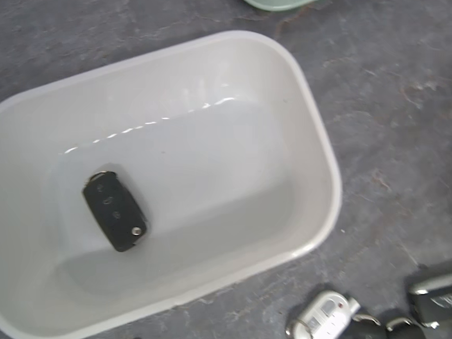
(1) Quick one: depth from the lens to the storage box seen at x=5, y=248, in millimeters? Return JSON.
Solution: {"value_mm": 189}
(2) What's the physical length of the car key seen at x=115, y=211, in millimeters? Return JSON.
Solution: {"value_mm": 69}
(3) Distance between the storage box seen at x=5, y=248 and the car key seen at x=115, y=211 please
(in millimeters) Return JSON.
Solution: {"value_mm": 76}
